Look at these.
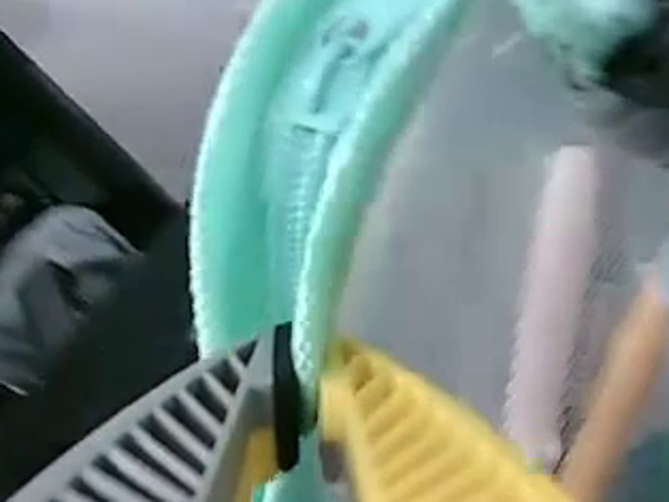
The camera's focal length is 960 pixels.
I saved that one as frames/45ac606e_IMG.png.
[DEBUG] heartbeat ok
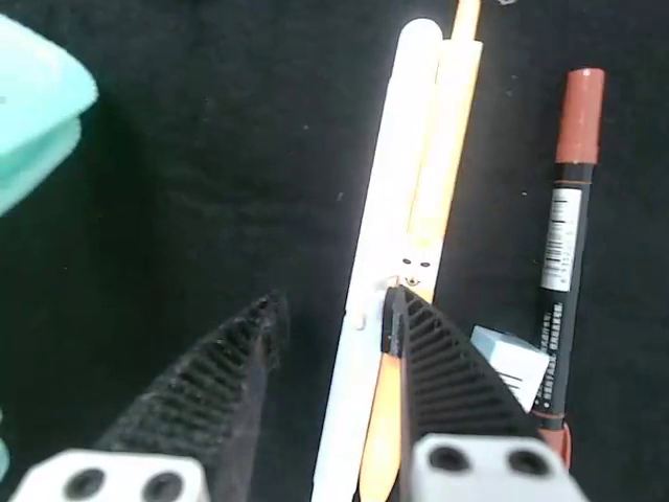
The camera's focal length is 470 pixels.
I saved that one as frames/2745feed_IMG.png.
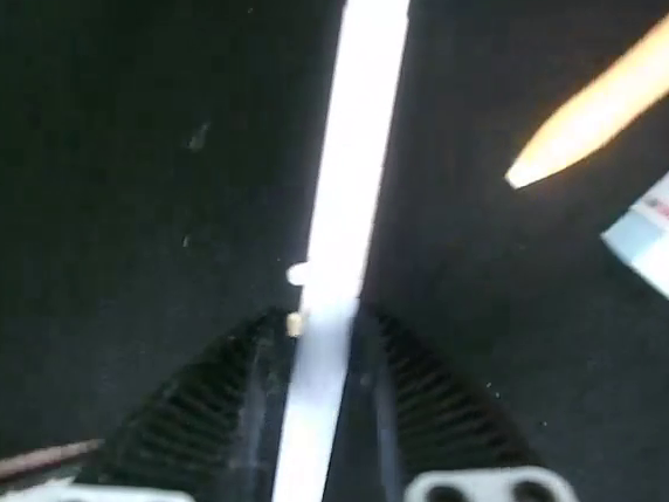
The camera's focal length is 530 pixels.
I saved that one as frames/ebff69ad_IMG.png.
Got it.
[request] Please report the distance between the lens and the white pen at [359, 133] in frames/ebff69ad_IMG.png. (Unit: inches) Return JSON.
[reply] {"estimate_in": 4.7}
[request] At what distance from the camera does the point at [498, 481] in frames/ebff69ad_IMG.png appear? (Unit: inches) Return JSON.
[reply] {"estimate_in": 3.1}
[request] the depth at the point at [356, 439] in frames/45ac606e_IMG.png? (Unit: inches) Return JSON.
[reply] {"estimate_in": 4.3}
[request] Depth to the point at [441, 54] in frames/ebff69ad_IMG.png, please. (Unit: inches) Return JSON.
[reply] {"estimate_in": 4.7}
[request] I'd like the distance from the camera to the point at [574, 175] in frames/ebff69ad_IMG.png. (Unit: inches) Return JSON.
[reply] {"estimate_in": 5.0}
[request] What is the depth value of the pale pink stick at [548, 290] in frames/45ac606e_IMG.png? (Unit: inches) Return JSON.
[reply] {"estimate_in": 6.3}
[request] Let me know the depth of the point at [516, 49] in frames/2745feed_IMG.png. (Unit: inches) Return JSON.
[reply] {"estimate_in": 5.5}
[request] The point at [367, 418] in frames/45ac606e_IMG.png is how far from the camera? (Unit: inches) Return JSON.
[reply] {"estimate_in": 4.4}
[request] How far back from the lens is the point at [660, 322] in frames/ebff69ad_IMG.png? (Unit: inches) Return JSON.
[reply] {"estimate_in": 5.5}
